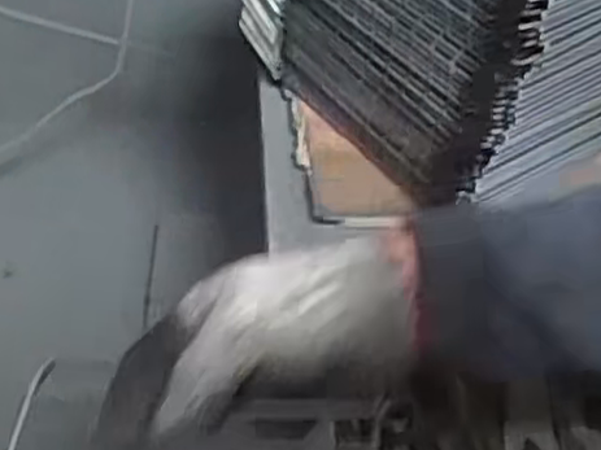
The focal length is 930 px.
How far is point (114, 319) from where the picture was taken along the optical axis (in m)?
1.338

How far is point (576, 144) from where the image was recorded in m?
0.725

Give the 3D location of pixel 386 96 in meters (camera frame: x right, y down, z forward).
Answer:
(0.064, -0.096, 0.686)

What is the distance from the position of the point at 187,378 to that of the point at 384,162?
0.336 metres

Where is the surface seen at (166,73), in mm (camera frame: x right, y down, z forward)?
(-185, -210, 1261)

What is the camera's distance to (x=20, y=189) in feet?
4.240

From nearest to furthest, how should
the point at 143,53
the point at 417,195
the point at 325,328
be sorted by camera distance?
the point at 325,328, the point at 417,195, the point at 143,53

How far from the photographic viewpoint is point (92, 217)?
1.367 metres

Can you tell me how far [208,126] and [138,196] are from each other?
5.83 inches

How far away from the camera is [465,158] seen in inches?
24.83

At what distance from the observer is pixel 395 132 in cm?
69.5

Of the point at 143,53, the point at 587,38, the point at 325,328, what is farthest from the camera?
the point at 143,53

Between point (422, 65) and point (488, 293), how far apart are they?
24.7 cm

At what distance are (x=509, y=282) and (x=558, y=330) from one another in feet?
0.102

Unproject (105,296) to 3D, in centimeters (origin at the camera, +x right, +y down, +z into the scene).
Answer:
(-30.0, 10.8, 143.0)

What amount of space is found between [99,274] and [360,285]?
104.0 cm

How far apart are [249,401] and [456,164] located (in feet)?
0.881

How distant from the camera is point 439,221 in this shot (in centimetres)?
45.3

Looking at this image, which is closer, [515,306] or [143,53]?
[515,306]

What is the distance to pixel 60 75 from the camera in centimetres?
151.7

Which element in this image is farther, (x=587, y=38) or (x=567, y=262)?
(x=587, y=38)

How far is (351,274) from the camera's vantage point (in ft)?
1.430

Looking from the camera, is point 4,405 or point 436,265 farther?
point 4,405
